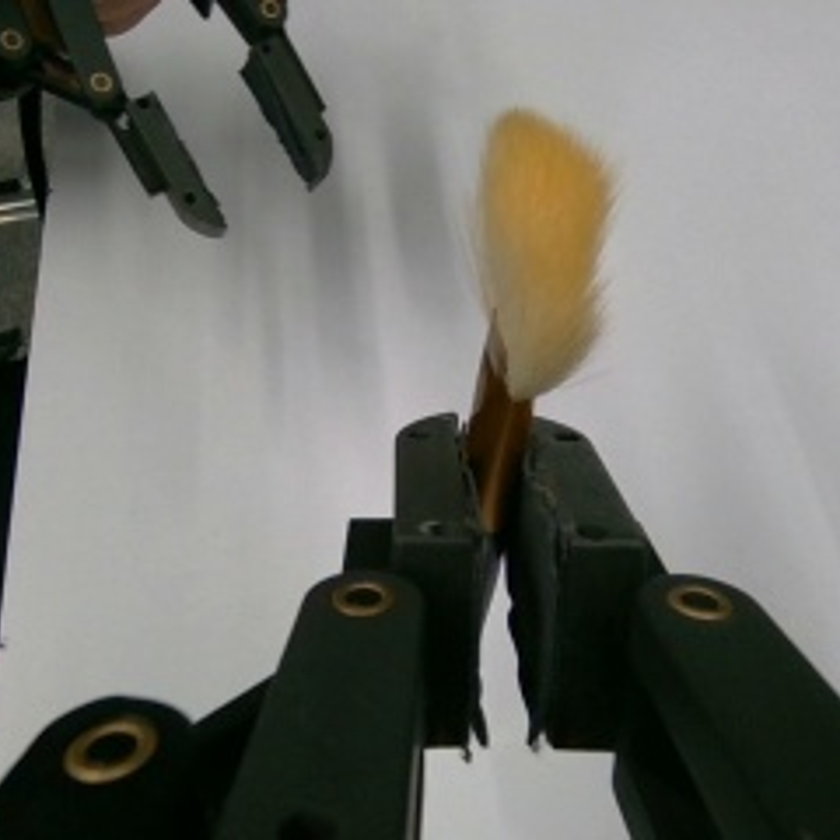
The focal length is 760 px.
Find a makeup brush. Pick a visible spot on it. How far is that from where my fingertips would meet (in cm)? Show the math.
Where the fingertips would meet: pixel (469, 465), depth ≈ 11.2 cm
Makeup brush: pixel (547, 180), depth ≈ 8.1 cm
Ahead = object depth - fingertip depth = 8.1 - 11.2 = -3.1 cm
Right of the fingertips ≈ 0.6 cm
Down from the fingertips ≈ -3.2 cm
Distance = sqrt(ahead^2 + right^2 + down^2) = sqrt((-3.1)^2 + 0.6^2 + (-3.2)^2) = 4.5 cm
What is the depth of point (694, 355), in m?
0.27
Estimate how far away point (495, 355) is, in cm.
8.9
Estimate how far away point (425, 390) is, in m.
0.28
